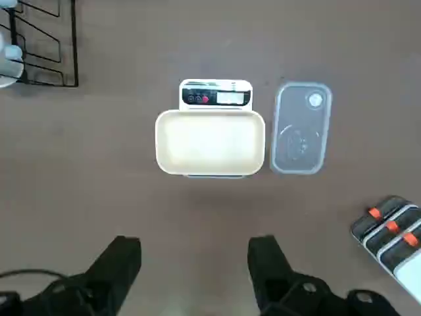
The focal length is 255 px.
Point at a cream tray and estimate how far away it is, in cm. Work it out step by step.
Pixel: (210, 141)
Edge pixels: (156, 142), (264, 142)
Size in the image = 264 - 156 = 108 px
Real size: about 19.9 cm
Depth = focal length * real size / size in the image = 255 * 19.9 / 108 = 47.0 cm
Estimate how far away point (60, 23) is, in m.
0.52
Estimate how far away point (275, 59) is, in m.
0.52
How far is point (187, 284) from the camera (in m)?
0.63
